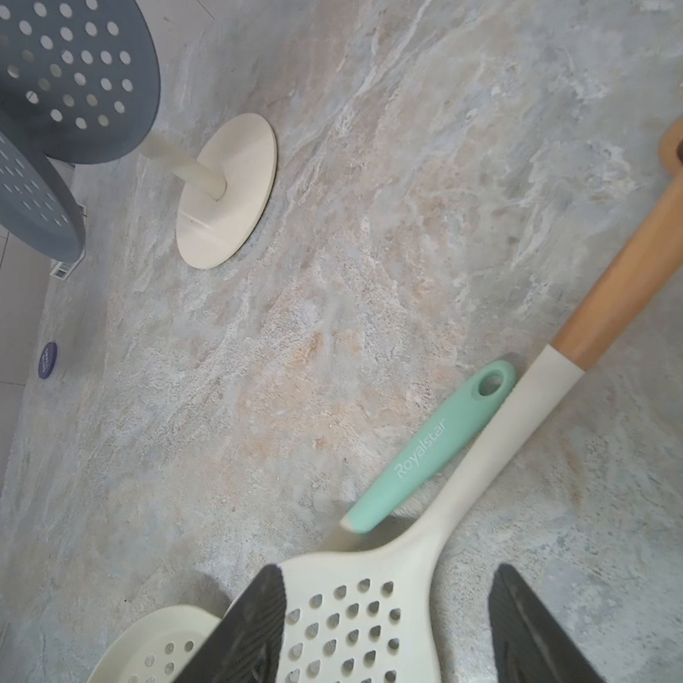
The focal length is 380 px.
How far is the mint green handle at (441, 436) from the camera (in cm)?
19.8
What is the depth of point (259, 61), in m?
0.375
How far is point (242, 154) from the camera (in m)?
0.351
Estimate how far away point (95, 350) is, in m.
0.462
